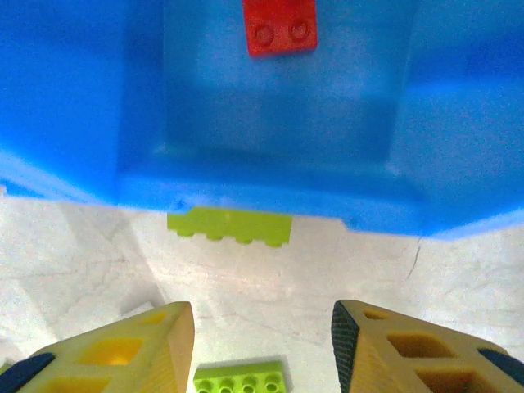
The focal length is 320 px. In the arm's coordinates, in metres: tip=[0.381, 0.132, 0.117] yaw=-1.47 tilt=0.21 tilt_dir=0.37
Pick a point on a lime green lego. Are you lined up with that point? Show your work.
Lime green lego: pixel (263, 377)
Going straight down, the gripper lands at: (270, 231)
Gap right in the image ≈ -0.006 m
Gap up in the image ≈ -0.116 m
Image right, in the arm's axes = (cos(yaw), sin(yaw)) = (cos(-1.47), sin(-1.47)) = (0.101, -0.995)
Image up, in the arm's axes = (-sin(yaw), cos(yaw)) = (0.995, 0.101)
Move = gap right × image right + gap up × image up = -0.006 × (0.101, -0.995) + (-0.116) × (0.995, 0.101) = (-0.116, -0.006) m
Goal = tip + move = (0.381, 0.132) + (-0.116, -0.006) = (0.265, 0.126) m
Distance to move = √((-0.116)² + (-0.006)²) = 0.116 m
Lined up (within 0.02 m)? 0.116 ≥ 0.02, so no
